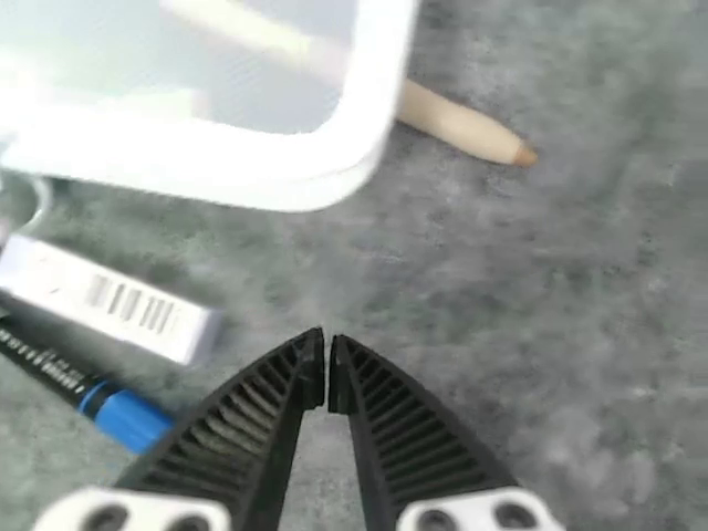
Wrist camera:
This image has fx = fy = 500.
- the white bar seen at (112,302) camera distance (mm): 136
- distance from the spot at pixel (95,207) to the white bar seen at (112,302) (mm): 35
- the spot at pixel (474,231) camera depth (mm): 137
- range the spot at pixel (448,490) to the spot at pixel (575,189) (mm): 89
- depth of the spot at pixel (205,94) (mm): 149
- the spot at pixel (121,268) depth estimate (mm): 150
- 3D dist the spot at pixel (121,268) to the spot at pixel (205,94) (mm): 57
